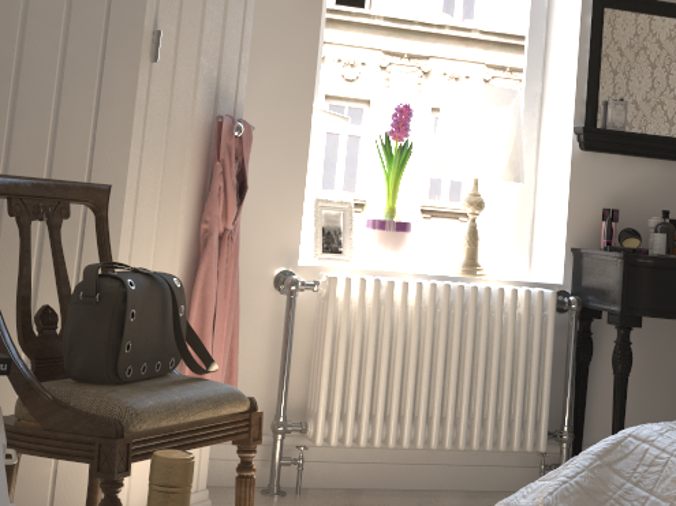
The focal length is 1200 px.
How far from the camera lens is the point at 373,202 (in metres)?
4.27

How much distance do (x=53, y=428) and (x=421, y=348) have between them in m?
1.74

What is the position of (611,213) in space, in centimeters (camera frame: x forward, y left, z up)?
(426, -96, 14)

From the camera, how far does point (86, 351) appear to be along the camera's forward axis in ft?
8.19

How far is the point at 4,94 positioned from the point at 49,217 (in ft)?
1.41

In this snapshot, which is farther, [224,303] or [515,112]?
[515,112]

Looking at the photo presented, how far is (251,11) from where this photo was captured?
3548mm

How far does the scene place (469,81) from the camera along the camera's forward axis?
171 inches

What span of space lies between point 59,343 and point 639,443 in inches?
49.9

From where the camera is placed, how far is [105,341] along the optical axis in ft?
8.18

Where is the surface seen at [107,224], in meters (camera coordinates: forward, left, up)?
(2.93, 0.55, 0.07)

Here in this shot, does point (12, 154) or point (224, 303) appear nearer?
point (12, 154)

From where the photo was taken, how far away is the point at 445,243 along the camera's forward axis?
14.3 feet

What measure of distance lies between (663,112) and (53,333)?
247cm

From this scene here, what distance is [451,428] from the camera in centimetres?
395

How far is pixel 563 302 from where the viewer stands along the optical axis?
13.5ft

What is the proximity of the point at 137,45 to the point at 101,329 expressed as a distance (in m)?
0.92

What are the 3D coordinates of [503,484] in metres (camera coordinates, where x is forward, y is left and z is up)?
(4.18, -0.55, -0.76)

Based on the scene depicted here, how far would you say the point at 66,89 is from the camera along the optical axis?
3.06 metres

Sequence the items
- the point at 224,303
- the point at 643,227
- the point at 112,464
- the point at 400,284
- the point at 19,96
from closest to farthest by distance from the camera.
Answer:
the point at 112,464 → the point at 19,96 → the point at 224,303 → the point at 400,284 → the point at 643,227

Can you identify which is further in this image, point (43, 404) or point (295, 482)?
point (295, 482)

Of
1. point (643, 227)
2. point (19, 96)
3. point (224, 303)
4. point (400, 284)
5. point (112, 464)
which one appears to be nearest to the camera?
point (112, 464)

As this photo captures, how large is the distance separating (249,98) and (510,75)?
3.54 feet
